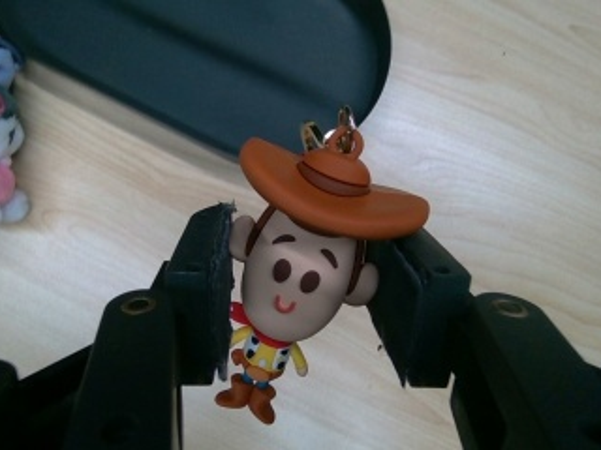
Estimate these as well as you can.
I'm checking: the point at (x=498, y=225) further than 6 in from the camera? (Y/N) Y
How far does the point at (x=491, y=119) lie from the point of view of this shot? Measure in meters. about 0.303 m
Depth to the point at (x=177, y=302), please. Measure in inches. about 2.9 in
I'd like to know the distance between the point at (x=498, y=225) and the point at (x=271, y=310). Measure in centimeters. about 25.8 cm
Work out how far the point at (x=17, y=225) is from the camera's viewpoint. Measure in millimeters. about 271 mm
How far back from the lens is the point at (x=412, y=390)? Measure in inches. about 11.5 in
